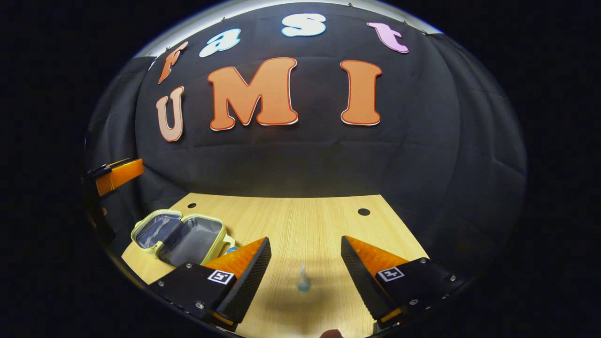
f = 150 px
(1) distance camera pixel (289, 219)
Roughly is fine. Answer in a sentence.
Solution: It's 0.56 metres away.
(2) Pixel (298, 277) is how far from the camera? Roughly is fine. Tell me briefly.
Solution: Maybe 0.31 metres.
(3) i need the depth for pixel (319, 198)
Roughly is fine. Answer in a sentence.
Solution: It's roughly 0.70 metres from the lens.
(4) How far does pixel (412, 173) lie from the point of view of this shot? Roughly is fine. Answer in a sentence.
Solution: The depth is 0.61 metres.
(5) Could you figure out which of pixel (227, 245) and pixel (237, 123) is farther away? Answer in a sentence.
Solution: Pixel (237, 123) is the more distant one.
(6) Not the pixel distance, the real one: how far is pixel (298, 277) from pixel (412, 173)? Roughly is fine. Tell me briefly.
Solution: 0.70 metres
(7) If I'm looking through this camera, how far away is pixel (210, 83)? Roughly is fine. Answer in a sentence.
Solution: That's 0.42 metres.
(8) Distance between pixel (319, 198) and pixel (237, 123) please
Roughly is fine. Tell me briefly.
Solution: Straight line: 0.52 metres.
